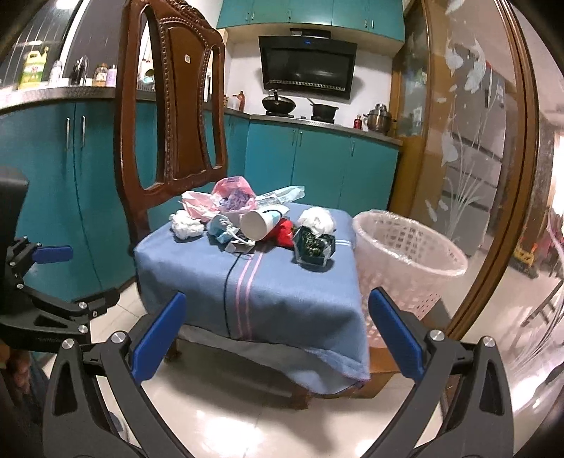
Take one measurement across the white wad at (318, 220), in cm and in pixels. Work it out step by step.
Real size ≈ 7.6 cm
Endpoints: (302, 212), (334, 229)
Size in the image = √((334 - 302)² + (229 - 212)²) = 36 px
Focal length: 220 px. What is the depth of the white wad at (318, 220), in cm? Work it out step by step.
Distance from the camera = focal length · real size / size in the image = 220 · 7.6 / 36 = 46.4 cm
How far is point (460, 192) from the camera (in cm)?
66.6
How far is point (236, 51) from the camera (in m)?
1.805
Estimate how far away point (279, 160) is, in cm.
173.3
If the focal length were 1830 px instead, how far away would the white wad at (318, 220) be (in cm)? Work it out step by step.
Distance from the camera = focal length · real size / size in the image = 1830 · 7.6 / 36 = 386.3 cm
